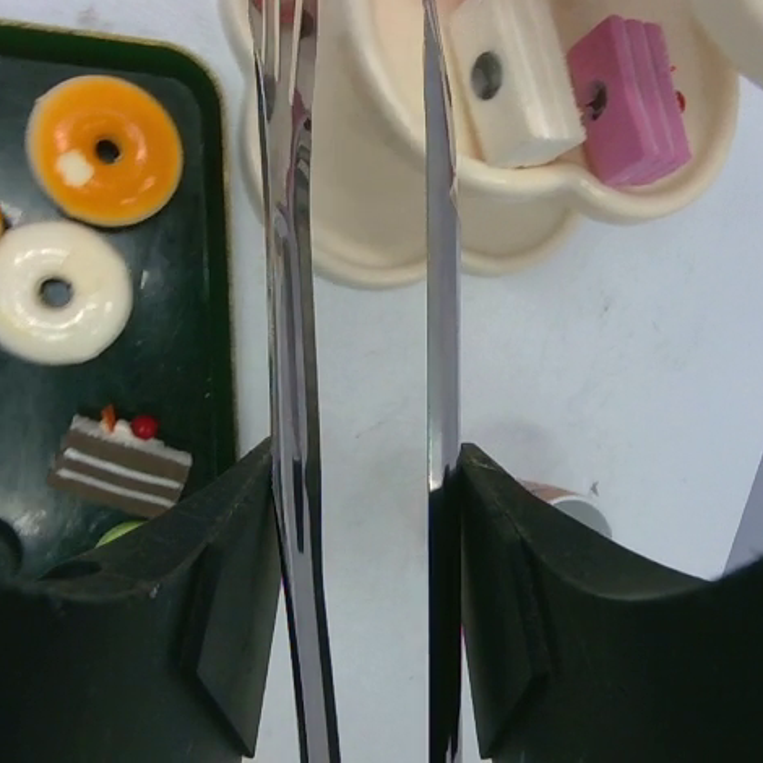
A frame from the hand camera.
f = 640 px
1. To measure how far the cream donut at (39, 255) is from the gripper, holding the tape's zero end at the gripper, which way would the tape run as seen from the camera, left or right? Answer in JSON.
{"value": "left"}
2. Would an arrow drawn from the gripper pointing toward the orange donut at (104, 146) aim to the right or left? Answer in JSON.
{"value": "left"}
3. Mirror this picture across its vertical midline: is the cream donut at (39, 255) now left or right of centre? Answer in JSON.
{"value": "right"}
